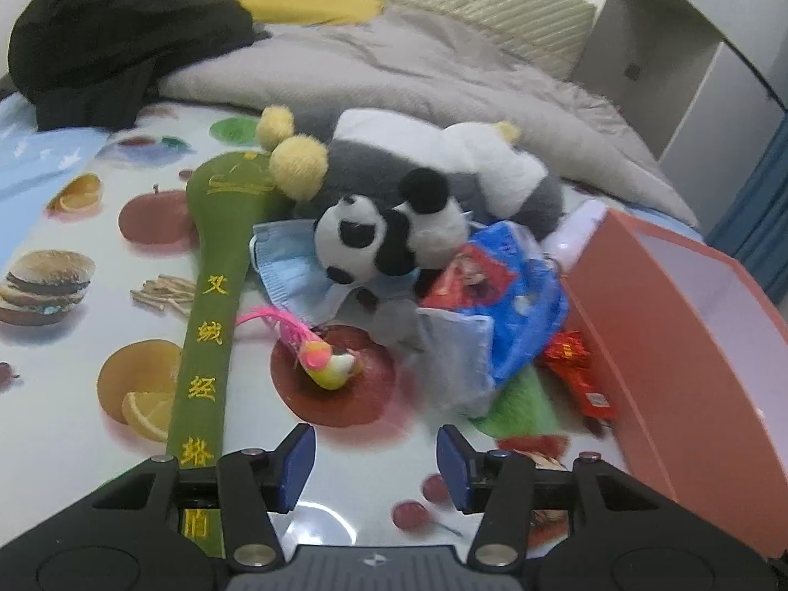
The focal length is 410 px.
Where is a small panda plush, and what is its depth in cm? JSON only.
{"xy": [364, 241], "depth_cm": 25.7}
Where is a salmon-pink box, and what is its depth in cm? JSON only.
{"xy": [706, 378], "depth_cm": 21.5}
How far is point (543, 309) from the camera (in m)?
0.275
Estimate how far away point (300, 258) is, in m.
0.306
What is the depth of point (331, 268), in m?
0.264
